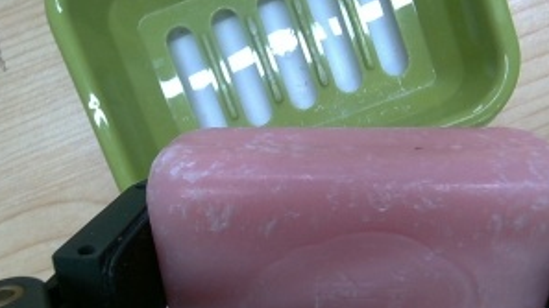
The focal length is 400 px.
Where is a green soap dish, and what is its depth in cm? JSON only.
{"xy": [202, 47], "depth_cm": 14.4}
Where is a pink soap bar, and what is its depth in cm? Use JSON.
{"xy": [363, 244], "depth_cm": 7.0}
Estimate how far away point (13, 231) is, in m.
0.16
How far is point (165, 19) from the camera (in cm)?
14.1
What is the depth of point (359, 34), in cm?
14.4
